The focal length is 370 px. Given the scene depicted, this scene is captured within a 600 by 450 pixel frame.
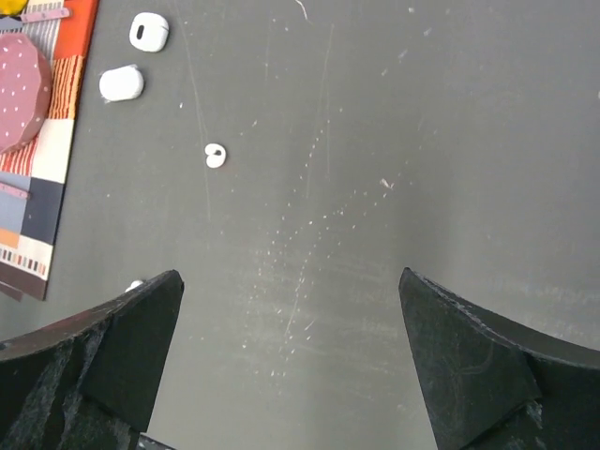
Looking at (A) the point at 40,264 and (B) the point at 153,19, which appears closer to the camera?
(B) the point at 153,19

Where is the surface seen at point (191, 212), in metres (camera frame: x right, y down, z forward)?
(-0.126, -0.018, 0.429)

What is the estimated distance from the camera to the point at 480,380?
8.5 cm

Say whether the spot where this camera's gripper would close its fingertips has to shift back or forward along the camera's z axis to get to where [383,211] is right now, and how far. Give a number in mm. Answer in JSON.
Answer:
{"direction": "forward", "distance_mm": 187}

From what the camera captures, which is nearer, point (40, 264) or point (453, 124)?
point (453, 124)

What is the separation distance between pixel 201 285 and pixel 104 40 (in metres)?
0.39

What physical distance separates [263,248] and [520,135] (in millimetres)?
254

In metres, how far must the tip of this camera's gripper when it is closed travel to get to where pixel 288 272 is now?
0.22

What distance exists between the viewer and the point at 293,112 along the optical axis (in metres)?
0.38

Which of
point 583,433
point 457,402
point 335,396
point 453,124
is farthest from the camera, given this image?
point 335,396

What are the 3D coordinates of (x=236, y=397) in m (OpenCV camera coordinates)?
(-0.067, 0.179, 0.386)

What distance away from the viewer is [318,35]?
37.7 centimetres

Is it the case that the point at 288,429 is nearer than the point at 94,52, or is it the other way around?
the point at 288,429

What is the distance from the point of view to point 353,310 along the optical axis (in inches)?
13.43

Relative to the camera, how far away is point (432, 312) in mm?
115

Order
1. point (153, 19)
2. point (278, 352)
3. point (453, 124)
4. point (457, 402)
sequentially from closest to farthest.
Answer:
point (457, 402) → point (453, 124) → point (278, 352) → point (153, 19)

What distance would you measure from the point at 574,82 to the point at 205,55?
1.226 ft

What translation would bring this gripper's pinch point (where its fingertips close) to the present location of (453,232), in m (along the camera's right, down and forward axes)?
(0.134, -0.016, 0.161)

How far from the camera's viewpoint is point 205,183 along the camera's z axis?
423 mm

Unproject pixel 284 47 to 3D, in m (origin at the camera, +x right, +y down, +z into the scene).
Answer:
(-0.017, -0.195, 0.393)

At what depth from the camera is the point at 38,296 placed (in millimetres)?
534

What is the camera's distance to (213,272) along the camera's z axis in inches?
16.13

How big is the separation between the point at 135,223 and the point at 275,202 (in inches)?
7.97

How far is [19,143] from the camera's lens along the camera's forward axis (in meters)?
0.56

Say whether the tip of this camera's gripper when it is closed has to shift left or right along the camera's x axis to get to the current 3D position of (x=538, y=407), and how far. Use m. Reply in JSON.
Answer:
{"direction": "right", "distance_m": 0.047}

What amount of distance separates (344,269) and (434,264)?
3.18 inches

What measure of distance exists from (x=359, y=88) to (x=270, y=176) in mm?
125
